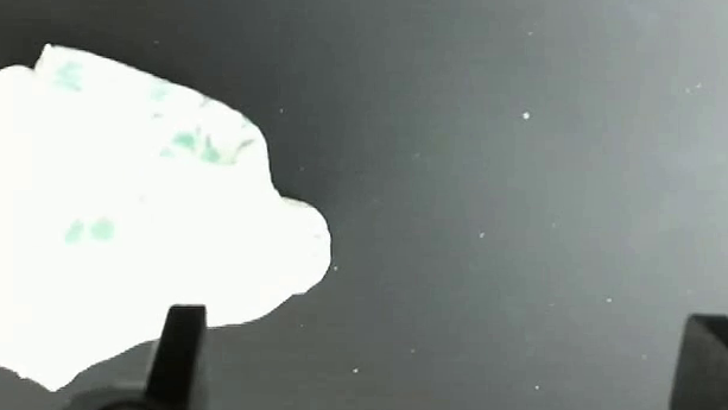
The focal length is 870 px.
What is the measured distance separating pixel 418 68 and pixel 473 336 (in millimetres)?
136

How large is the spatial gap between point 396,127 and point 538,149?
2.60 inches

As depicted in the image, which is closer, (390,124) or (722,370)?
(722,370)

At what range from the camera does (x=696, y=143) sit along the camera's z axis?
410mm

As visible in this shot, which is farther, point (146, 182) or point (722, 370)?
point (146, 182)

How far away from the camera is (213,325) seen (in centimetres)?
43.9

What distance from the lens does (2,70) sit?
1.277ft

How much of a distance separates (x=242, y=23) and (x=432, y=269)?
0.148m

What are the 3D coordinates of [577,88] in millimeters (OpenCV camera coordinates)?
(95, -52, 404)

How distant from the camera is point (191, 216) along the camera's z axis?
38.4 centimetres

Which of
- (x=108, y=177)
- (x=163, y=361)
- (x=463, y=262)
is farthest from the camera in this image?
(x=463, y=262)

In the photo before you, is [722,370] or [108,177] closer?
[722,370]

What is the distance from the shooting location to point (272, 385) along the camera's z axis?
44.9 cm

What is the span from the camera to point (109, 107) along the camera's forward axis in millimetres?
380

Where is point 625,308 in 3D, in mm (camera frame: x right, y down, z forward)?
(125, 50, 434)

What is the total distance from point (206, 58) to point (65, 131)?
7.3 centimetres

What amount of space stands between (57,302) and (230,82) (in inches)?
5.12

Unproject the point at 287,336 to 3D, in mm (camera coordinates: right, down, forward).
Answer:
(-39, 67, 441)

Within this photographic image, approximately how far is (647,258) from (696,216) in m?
0.028

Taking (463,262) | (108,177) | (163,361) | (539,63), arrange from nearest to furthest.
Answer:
(163,361) → (108,177) → (539,63) → (463,262)

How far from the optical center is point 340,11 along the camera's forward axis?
0.396 m

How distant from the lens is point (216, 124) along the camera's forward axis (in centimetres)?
38.8

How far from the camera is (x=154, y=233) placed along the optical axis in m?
0.380
